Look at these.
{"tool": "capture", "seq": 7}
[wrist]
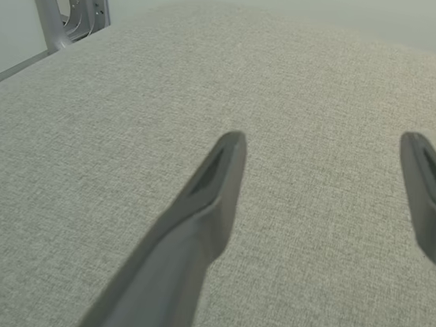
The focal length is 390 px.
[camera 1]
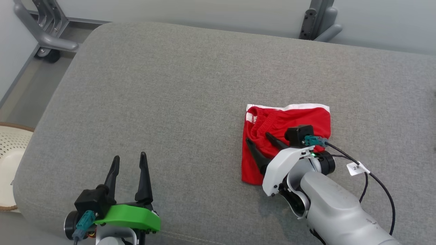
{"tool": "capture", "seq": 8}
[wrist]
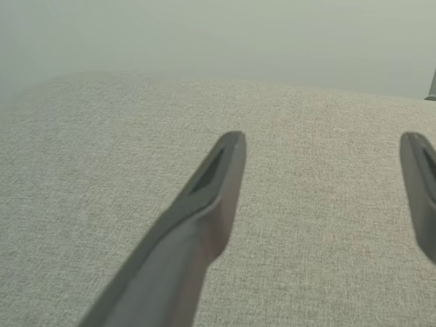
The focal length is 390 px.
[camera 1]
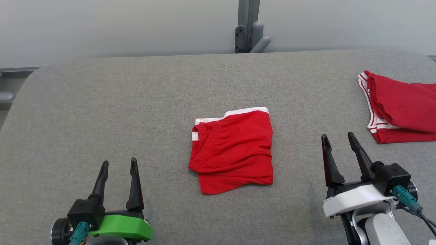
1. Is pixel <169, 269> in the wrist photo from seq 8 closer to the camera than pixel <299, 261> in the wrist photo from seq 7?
yes
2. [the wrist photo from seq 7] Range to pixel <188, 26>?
384 mm
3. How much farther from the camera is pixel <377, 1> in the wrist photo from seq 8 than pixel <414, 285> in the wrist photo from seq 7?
422 mm
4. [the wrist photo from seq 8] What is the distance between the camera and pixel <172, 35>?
720 mm
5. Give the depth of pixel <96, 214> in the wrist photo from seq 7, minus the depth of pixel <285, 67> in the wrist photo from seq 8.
-492 mm
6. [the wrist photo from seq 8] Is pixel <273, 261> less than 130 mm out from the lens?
no
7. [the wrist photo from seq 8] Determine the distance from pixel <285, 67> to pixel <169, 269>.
682 mm
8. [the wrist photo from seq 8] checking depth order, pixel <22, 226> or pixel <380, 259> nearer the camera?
pixel <380, 259>
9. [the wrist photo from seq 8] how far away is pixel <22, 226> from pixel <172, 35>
524 mm
